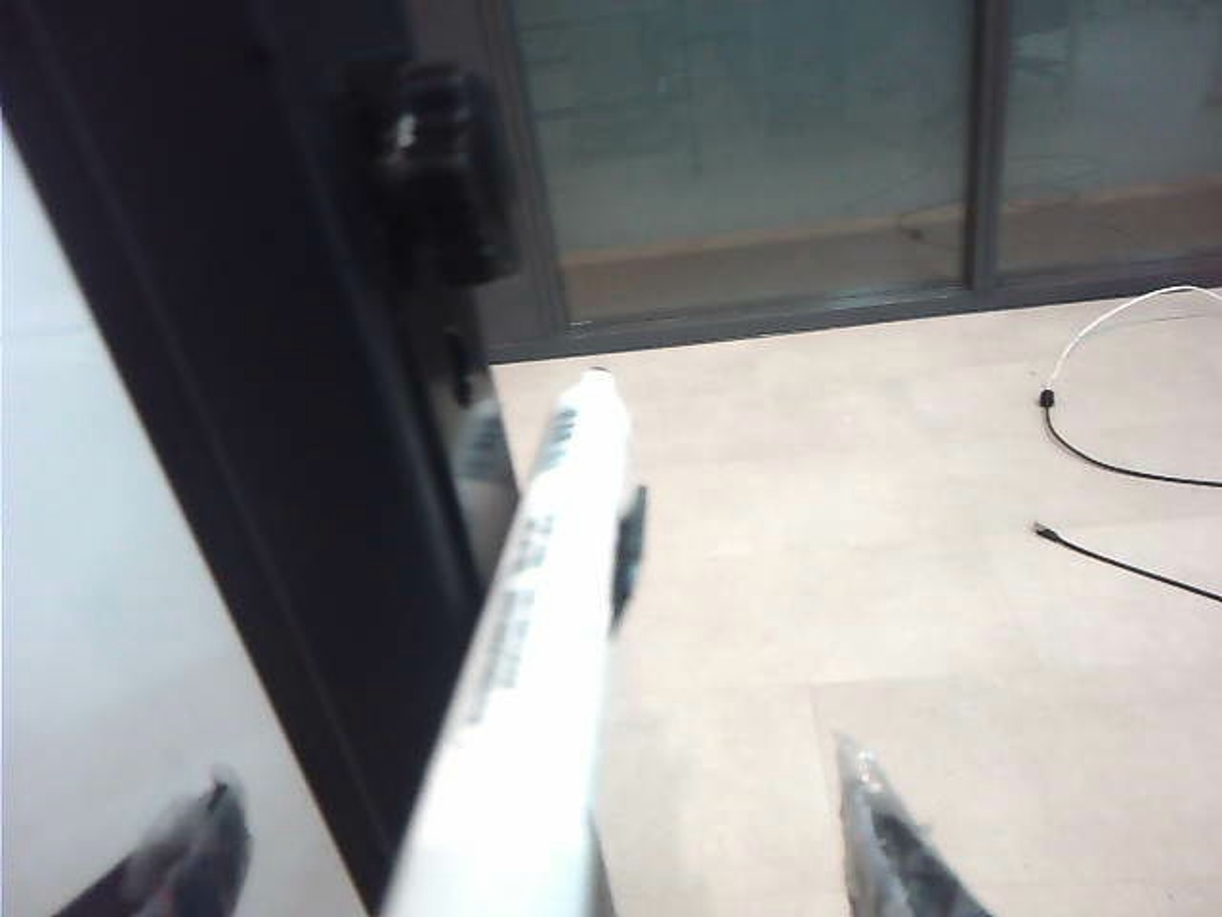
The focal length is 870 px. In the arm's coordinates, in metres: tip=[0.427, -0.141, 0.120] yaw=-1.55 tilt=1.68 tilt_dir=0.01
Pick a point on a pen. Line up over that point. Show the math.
Pen: pixel (545, 595)
Spot straight below the gripper: (540, 793)
Offset right in the picture ≈ 0.003 m
Offset up in the picture ≈ 0.007 m
Picture right, in the arm's axes = (cos(yaw), sin(yaw)) = (cos(-1.55), sin(-1.55)) = (0.021, -1.000)
Picture up, in the arm's axes = (-sin(yaw), cos(yaw)) = (1.000, 0.021)
Move = offset right × picture right + offset up × picture up = 0.003 × (0.021, -1.000) + 0.007 × (1.000, 0.021) = (0.007, -0.003) m
New position = tip + move = (0.427, -0.141) + (0.007, -0.003) = (0.434, -0.144) m
Distance to move = √(0.007² + (-0.003)²) = 0.008 m
Lined up before moving (within 0.02 m)? 0.008 < 0.02, so yes
